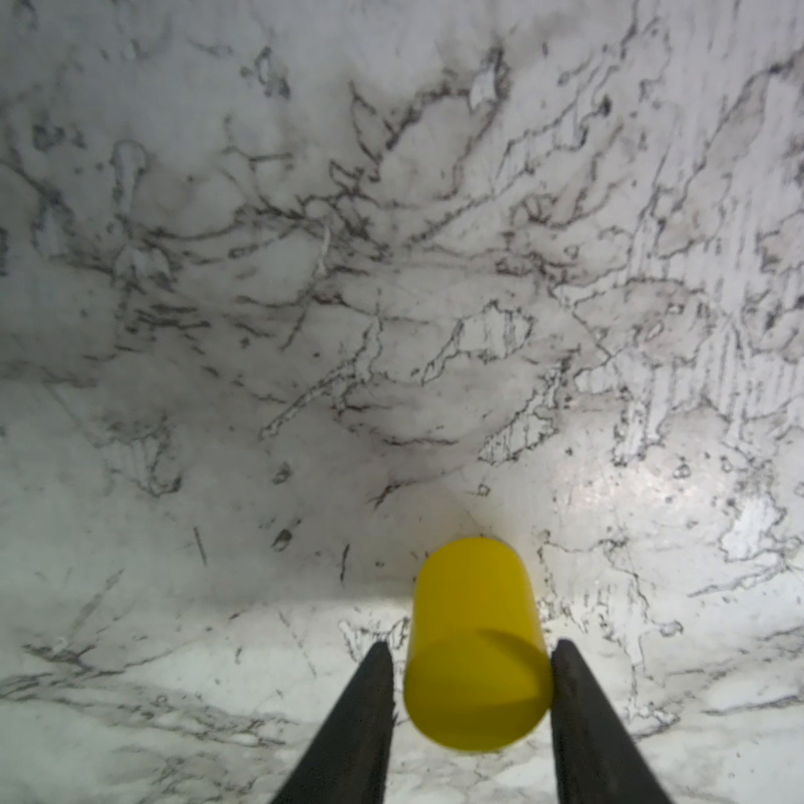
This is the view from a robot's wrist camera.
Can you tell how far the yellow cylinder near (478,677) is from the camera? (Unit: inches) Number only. 3.4
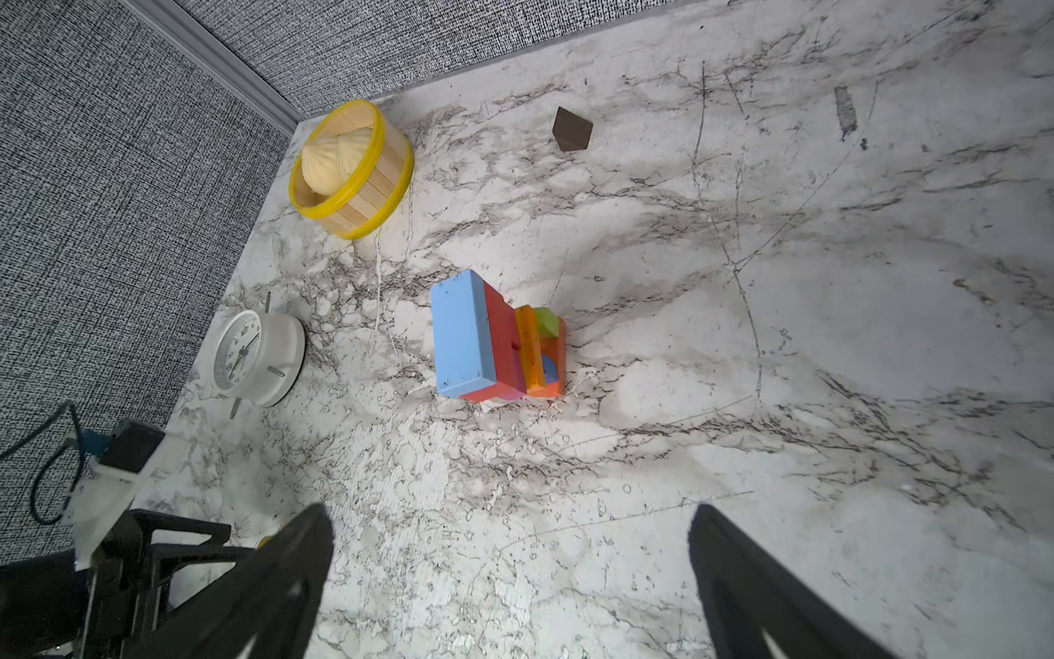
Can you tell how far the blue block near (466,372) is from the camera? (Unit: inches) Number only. 7.3
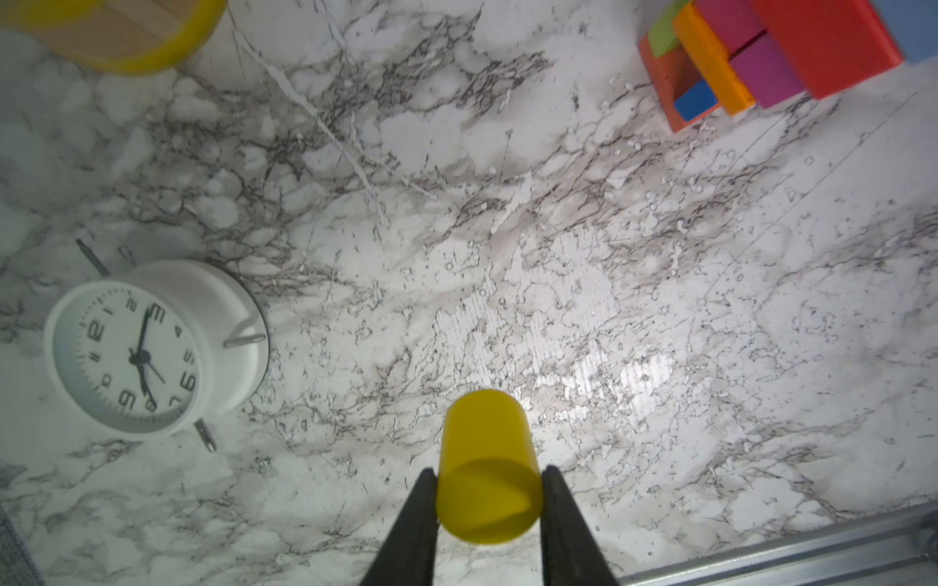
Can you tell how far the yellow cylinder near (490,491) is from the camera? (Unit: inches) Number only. 3.4
